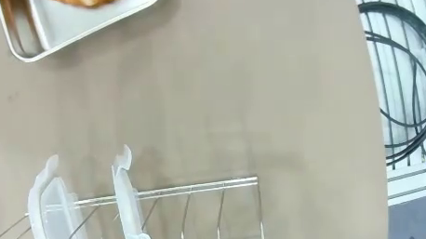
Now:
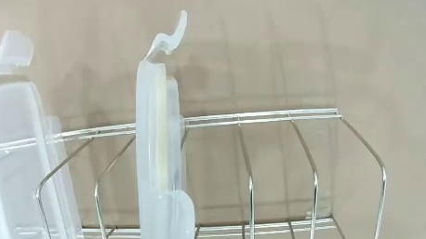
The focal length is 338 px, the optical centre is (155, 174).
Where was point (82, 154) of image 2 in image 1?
[93, 216]
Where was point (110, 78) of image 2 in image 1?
[107, 166]
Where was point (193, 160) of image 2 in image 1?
[165, 216]
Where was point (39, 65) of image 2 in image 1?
[60, 157]
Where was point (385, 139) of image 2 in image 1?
[297, 192]
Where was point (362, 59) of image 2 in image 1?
[272, 141]
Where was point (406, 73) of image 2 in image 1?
[309, 145]
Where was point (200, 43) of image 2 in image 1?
[162, 142]
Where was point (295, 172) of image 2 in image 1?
[232, 220]
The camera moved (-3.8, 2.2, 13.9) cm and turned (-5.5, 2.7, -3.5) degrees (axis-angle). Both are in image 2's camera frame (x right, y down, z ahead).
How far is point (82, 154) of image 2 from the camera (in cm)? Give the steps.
Match in image 1: (93, 216)
Lens distortion: small
Corrected for the turn = (93, 216) rotated by (5.5, -2.7, 3.5) degrees = (75, 179)
Parallax in y = 179 - 154 = 25 px
Pixels from centre = 179 - 174 = 5 px
Depth = (focal length * move down - pixels from centre * move ahead) / parallax = (338 * 2.2 - 5 * 13.9) / 25 = (743.6 - 69.5) / 25 = 674.1 / 25 = 27.0 cm
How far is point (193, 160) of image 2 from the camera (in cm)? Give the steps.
Match in image 1: (165, 216)
Lens distortion: small
Corrected for the turn = (165, 216) rotated by (5.5, -2.7, 3.5) degrees = (147, 183)
Parallax in x = 147 - 193 = -46 px
Pixels from centre = 147 - 155 = -8 px
Depth = (focal length * move right - pixels from centre * move ahead) / parallax = (338 * (-3.8) - (-8) * 13.9) / (-46) = (-1284.4 - (-111.2)) / (-46) = -1173.2 / (-46) = 25.5 cm
